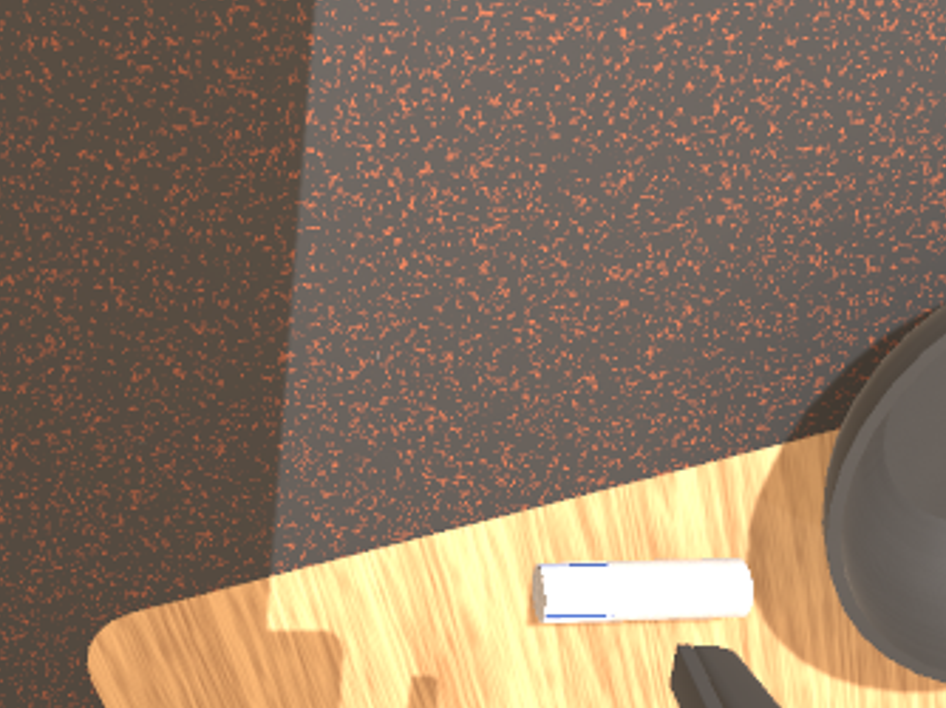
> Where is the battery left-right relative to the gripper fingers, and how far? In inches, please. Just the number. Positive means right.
4
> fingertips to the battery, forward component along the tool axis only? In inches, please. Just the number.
5
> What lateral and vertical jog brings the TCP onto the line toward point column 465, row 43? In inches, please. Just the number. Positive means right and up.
2, 2
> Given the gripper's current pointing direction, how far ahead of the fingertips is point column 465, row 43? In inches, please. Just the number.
5
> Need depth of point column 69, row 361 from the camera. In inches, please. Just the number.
10
